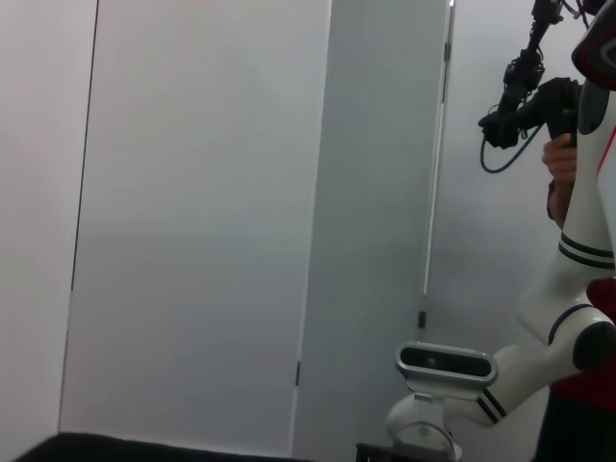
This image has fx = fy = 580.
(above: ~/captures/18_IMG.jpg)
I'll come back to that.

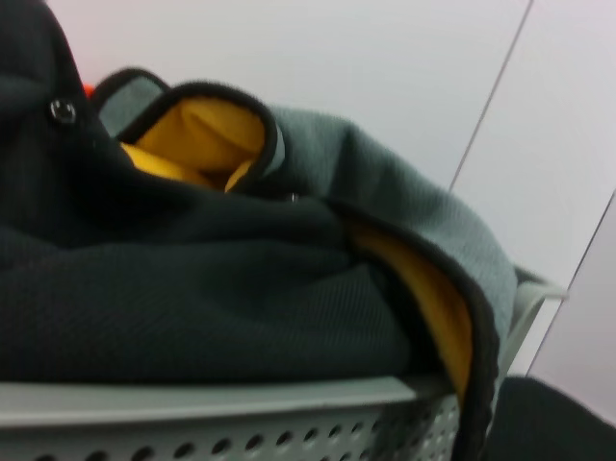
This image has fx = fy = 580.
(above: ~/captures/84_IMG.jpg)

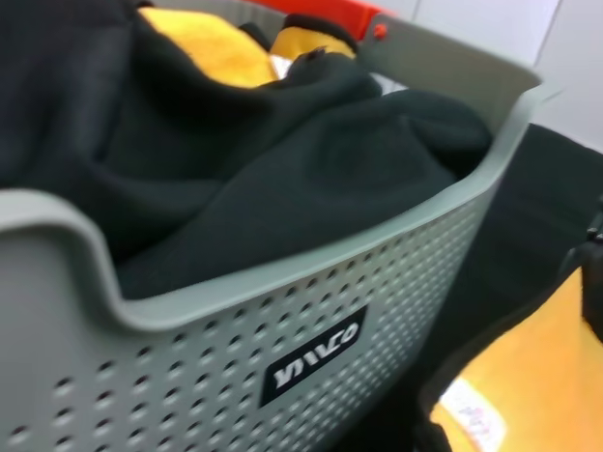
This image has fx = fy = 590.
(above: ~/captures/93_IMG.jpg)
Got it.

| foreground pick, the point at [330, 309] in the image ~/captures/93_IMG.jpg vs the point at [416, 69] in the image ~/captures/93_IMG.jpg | the point at [330, 309] in the image ~/captures/93_IMG.jpg |
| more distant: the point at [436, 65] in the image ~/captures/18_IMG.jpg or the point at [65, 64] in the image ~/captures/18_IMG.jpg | the point at [436, 65] in the image ~/captures/18_IMG.jpg |
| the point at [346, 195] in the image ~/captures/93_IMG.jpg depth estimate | 19 centimetres |
